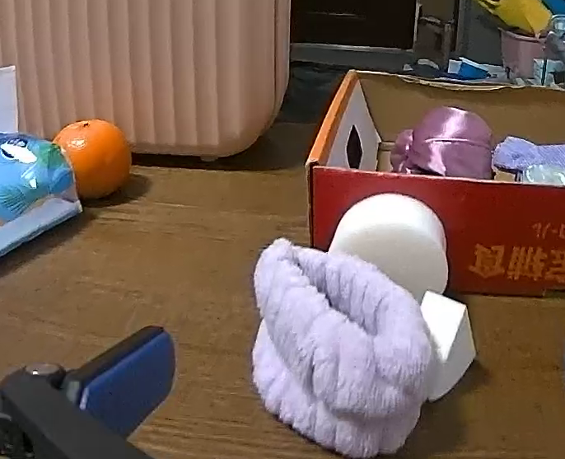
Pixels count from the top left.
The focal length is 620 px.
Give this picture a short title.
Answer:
Assorted items on a wooden surface
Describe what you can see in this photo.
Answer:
A fluffy lavender fabric band stands on a brown wooden surface, with a white rounded block and a white wedge-like block beside it. Behind them is an open red cardboard box holding a shiny purple fabric item and other things. An orange fruit, a blue and green packet and a ribbed pink case are on the left.
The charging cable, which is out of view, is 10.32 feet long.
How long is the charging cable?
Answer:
The charging cable is 10.32 feet long.
Guess how far the white foam cylinder seen at column 393, row 241 is from the lens. Answer in mm. A rough figure will do.
Answer:
284 mm
Could you work out the distance between pixel column 35, row 102 and the white foam cylinder seen at column 393, row 241 (mm)? A rough figure will do.
Answer:
350 mm
Looking at this photo, what's the depth of the purple satin pouch seen at column 446, row 142 (mm)? A rough figure will do.
Answer:
351 mm
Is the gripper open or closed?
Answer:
Can't tell, only part of it shows
